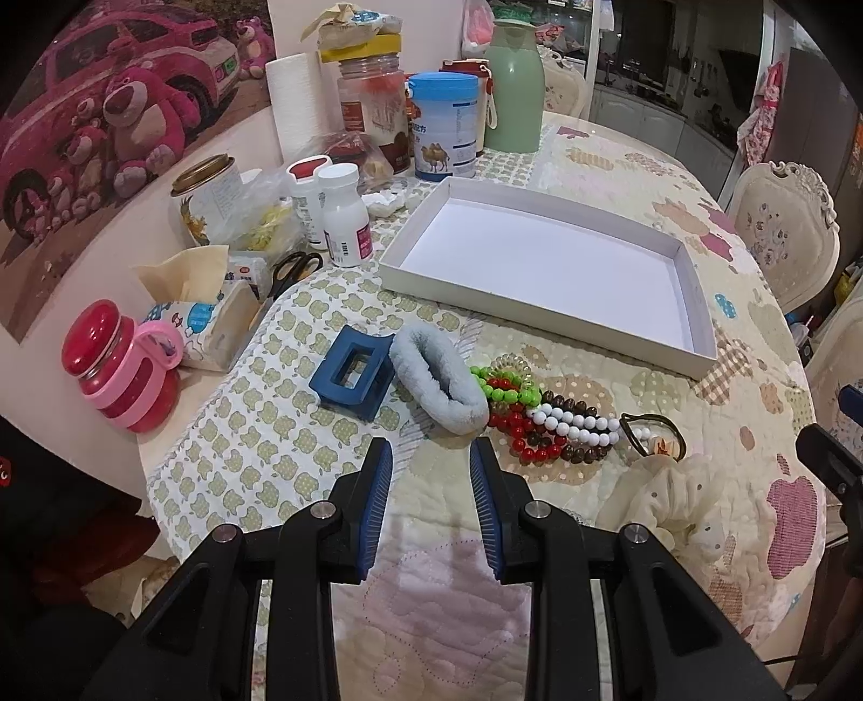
Question: Suppose you trimmed away the left half of the picture. Would most of the shallow white box seen at (561, 266) remain?
(a) no
(b) yes
Answer: b

Question: To keep a napkin apart from the shallow white box seen at (561, 266), which side of the photo, right or left, should it be placed on?
(a) left
(b) right
Answer: a

